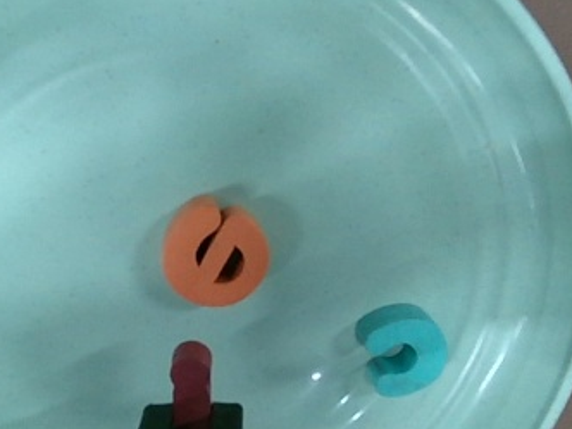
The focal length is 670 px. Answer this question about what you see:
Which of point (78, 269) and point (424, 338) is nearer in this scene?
point (78, 269)

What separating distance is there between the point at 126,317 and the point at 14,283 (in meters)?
0.028

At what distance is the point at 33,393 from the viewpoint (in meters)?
0.166

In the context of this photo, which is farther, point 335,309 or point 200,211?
point 335,309

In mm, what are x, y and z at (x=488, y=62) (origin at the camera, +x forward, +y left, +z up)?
(146, -43, 33)

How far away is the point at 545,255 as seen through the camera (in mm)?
166

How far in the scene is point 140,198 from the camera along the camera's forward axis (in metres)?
0.155

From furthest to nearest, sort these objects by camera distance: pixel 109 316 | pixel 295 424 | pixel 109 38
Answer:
pixel 295 424 → pixel 109 316 → pixel 109 38

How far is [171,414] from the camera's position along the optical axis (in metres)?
0.152

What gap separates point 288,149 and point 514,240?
60mm

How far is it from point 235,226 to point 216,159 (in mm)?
16

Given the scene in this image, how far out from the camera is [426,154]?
0.534 feet

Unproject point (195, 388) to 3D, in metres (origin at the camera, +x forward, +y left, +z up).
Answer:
(0.153, 0.021, -0.040)

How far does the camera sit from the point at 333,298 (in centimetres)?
17.5

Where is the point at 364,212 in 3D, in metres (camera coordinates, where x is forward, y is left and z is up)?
(0.167, -0.019, 0.001)

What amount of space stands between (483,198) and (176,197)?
0.244ft

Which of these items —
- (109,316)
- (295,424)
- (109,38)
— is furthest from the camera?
(295,424)

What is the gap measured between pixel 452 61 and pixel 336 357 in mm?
82

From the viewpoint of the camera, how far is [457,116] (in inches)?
6.18

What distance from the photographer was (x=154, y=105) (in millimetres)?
148

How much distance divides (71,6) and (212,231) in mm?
59

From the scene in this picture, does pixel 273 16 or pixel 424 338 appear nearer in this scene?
pixel 273 16

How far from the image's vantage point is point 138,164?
15.2cm
